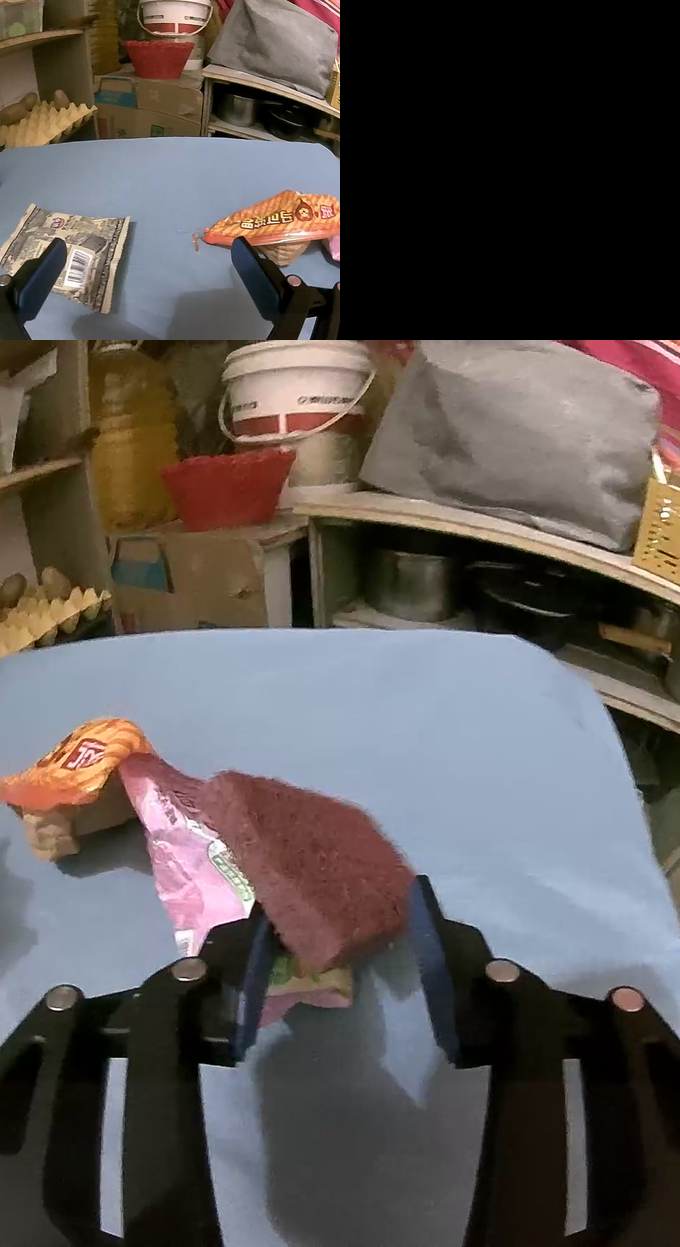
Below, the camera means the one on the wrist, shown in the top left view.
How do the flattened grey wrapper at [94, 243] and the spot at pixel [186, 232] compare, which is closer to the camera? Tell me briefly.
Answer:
Closer: the flattened grey wrapper at [94, 243]
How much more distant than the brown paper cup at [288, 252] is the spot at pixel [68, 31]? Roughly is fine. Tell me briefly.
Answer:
Close to 264 millimeters.
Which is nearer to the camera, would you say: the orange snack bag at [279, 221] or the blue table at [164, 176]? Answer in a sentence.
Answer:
The orange snack bag is nearer the lens.
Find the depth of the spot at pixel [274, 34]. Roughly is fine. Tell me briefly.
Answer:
512 millimeters, roughly.
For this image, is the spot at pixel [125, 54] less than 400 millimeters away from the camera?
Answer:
no
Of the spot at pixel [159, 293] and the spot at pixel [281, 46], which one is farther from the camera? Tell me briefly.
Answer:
the spot at pixel [281, 46]
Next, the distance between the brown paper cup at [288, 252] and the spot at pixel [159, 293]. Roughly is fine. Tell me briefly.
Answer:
roughly 118 millimeters
